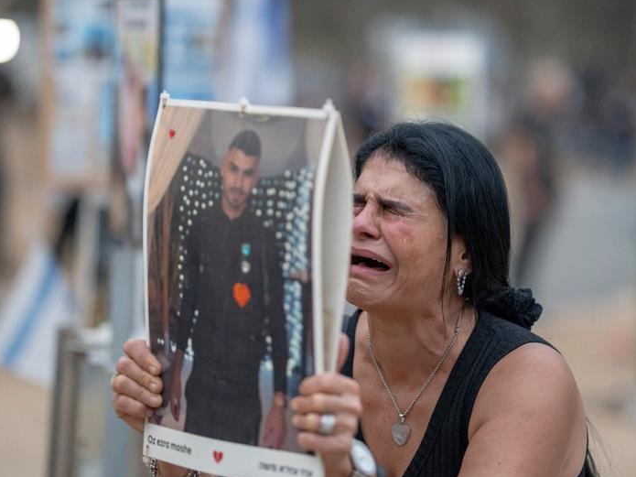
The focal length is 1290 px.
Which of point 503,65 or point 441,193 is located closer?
point 441,193

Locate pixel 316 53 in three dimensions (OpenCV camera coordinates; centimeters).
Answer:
(-6, -637, 4427)

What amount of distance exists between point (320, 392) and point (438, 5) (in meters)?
44.8

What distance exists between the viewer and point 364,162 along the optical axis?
91.3 inches

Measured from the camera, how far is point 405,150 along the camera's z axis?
87.9 inches

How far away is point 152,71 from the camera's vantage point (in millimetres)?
3104

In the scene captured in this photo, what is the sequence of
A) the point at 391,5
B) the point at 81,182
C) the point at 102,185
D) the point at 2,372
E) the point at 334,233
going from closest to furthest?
the point at 334,233
the point at 102,185
the point at 81,182
the point at 2,372
the point at 391,5

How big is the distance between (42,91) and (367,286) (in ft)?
14.2

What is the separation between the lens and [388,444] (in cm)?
236

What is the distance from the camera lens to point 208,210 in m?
1.86

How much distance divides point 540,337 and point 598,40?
44948 millimetres

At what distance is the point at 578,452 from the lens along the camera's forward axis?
2236 millimetres

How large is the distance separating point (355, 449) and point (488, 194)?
0.62m

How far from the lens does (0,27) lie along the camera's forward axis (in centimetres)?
404

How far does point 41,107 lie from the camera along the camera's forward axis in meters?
6.28

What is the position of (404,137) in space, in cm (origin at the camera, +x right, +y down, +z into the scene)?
(15, -18, 225)

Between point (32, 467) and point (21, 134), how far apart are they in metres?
19.9

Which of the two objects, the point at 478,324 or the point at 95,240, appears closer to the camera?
the point at 478,324

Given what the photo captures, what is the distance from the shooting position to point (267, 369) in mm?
1804

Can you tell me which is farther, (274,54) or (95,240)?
(274,54)

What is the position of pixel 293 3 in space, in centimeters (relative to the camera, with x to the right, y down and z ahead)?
(-87, -833, 4553)

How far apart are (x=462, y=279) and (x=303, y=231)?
0.67 metres

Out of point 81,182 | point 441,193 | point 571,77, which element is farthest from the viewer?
point 571,77
